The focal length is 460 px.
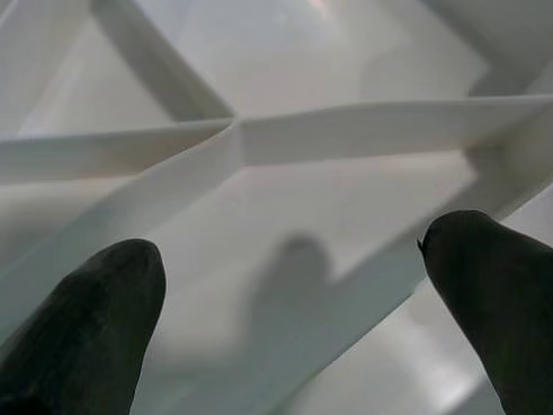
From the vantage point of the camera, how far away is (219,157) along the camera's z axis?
16.6cm

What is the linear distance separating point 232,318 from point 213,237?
31 mm

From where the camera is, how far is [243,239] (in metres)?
0.174

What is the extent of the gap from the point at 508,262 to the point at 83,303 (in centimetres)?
7.0

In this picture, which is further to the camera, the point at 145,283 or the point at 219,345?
the point at 219,345

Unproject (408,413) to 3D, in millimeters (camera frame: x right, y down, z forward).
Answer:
(43, 67, 152)

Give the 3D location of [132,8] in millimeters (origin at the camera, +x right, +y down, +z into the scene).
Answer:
(-62, -85, 191)

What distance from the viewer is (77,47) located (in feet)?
0.637

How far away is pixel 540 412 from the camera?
2.71 inches

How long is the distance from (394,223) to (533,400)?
0.359 feet

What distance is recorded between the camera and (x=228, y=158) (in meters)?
0.168

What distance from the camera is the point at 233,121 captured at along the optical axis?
15.4cm

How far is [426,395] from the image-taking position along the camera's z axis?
0.153 metres

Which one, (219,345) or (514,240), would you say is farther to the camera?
(219,345)

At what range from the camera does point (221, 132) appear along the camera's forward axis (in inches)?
6.42

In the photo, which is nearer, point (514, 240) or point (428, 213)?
point (514, 240)

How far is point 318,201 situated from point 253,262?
34 millimetres

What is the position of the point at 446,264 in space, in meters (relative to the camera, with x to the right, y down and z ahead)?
(0.035, 0.012, 0.095)

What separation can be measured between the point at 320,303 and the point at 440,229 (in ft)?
0.234

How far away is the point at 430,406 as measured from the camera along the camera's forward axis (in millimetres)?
152
